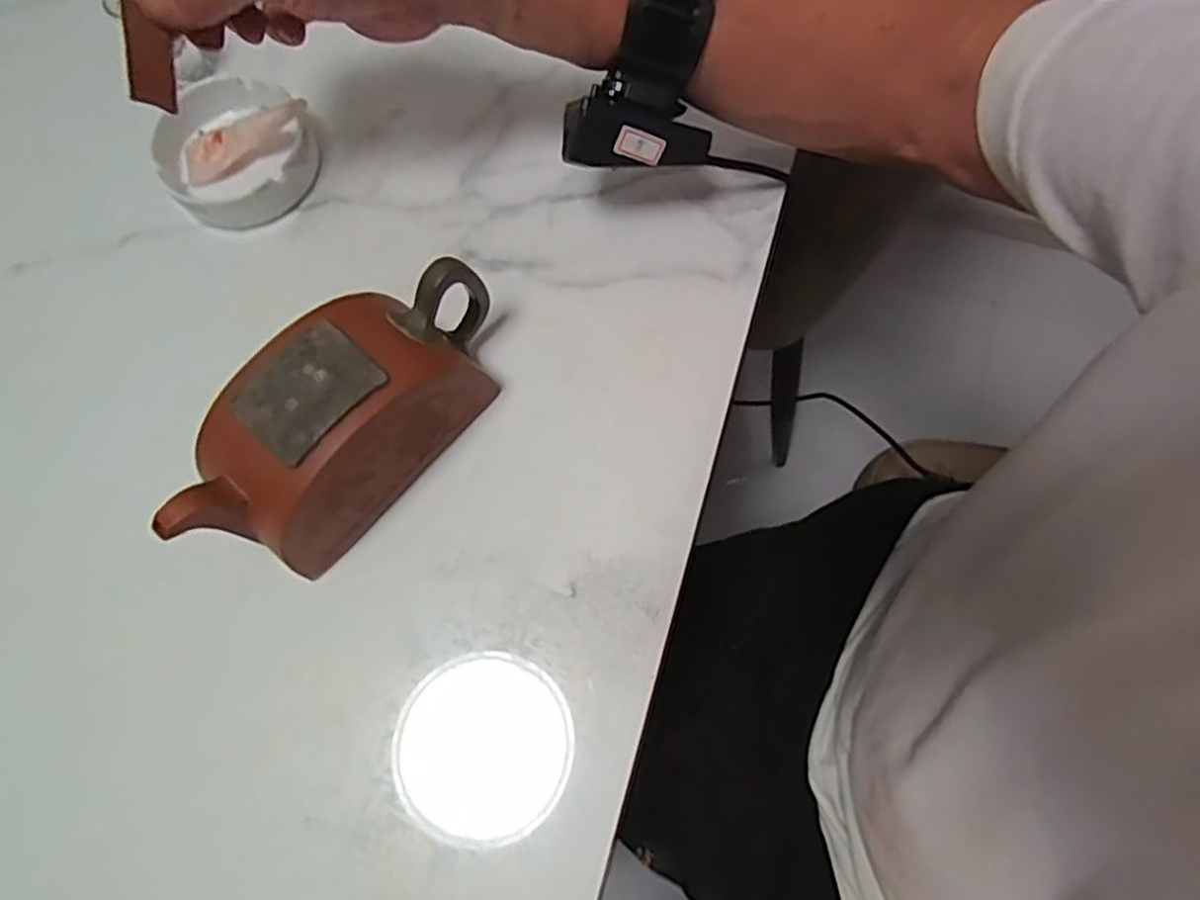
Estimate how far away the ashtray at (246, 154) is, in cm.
41.1
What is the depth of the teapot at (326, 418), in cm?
33.1
